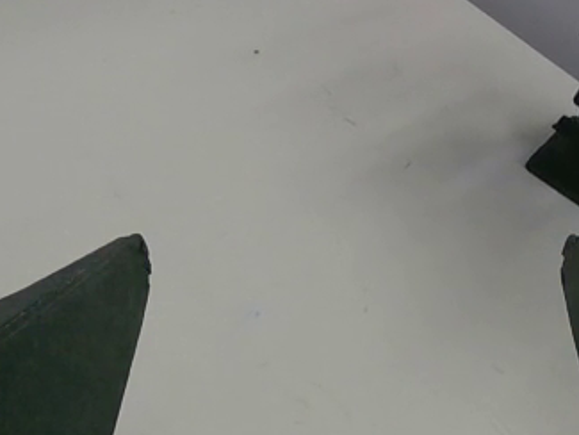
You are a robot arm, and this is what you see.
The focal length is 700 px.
* **the point at (412, 221) camera range:** 56.2 cm
* **range to the point at (123, 100):** 59.1 cm
* **depth reading for the point at (227, 179):** 55.6 cm
* **camera depth of the point at (531, 38):** 83.3 cm
* **depth to the point at (321, 32):** 70.9 cm
* **3D distance between the point at (531, 38) and the point at (123, 100):** 51.5 cm
* **closer to camera (the point at (321, 232) vs the point at (63, 382)):** the point at (63, 382)
* **line length the point at (321, 32) to the point at (321, 232):** 26.4 cm
